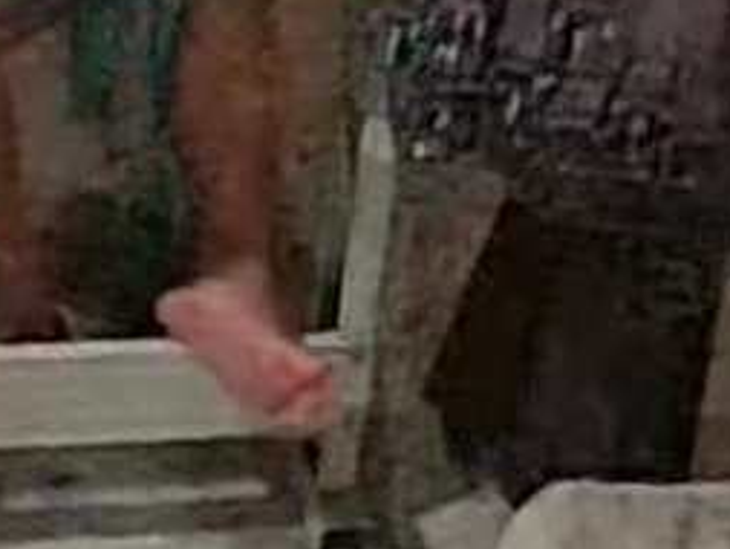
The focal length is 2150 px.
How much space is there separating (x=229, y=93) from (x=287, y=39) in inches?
3.41

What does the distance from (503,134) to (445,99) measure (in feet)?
0.17

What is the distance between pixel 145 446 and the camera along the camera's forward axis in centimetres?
227.7

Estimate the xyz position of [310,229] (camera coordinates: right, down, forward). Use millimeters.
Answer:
(-56, -46, 2192)

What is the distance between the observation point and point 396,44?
1.71 m

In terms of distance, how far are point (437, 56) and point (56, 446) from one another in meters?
0.76

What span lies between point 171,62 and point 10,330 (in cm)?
34.0

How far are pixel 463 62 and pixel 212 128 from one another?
56.6 centimetres

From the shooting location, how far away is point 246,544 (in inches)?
86.60

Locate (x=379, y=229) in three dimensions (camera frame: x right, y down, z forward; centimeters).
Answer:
(1.3, -4.1, 197.6)

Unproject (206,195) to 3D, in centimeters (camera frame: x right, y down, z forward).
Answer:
(-16.5, -8.2, 223.0)

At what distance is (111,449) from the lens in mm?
2255

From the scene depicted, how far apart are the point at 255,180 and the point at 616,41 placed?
1.988ft

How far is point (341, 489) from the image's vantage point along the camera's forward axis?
7.184 ft

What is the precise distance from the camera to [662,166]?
171.9 centimetres

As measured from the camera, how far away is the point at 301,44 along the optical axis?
2.16 meters

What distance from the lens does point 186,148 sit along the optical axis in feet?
7.27

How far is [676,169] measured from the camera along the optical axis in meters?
1.72
